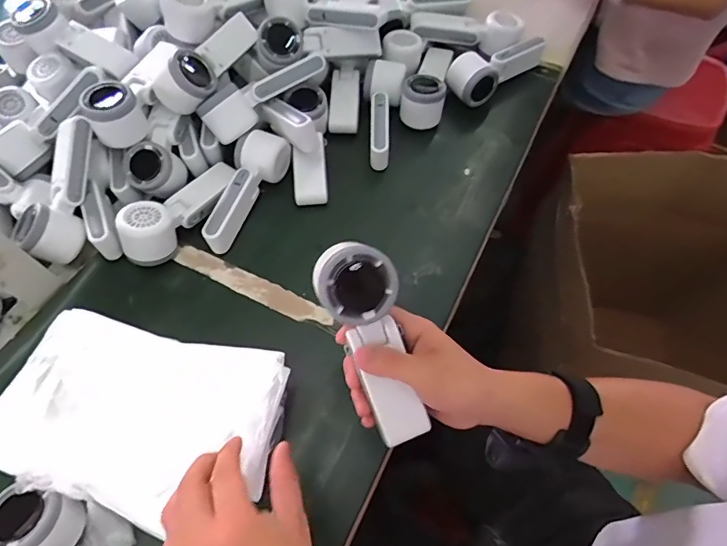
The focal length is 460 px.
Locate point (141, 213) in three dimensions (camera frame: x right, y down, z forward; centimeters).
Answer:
(-24.7, -6.6, 51.1)

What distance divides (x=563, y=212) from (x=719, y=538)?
1.864 ft

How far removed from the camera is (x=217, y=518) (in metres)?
0.29

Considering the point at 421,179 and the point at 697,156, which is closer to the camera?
the point at 421,179

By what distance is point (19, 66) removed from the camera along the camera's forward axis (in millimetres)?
627

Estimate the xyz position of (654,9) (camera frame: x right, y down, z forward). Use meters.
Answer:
(0.445, -0.402, 0.702)

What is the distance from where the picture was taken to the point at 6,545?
14.01 inches

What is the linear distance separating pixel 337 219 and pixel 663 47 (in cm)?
66.6

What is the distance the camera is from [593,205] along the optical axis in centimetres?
102.9

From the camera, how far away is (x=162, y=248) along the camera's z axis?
0.53 m

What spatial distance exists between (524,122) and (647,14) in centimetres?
28.1

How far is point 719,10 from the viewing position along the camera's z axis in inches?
25.83

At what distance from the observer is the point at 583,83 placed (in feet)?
2.96

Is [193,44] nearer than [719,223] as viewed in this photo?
Yes

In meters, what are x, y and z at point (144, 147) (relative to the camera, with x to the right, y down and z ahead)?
(-0.261, -0.149, 0.547)

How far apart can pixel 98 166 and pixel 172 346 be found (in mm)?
269

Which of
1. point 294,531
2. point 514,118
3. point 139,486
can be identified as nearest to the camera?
point 294,531

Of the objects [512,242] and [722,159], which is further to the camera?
[512,242]

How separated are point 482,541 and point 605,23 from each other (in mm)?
837

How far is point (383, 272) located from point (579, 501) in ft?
1.42

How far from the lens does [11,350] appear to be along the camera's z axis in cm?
47.9

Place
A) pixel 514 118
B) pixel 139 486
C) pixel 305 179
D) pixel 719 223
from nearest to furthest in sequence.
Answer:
1. pixel 139 486
2. pixel 305 179
3. pixel 514 118
4. pixel 719 223

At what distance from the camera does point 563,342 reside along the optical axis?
77.6 centimetres
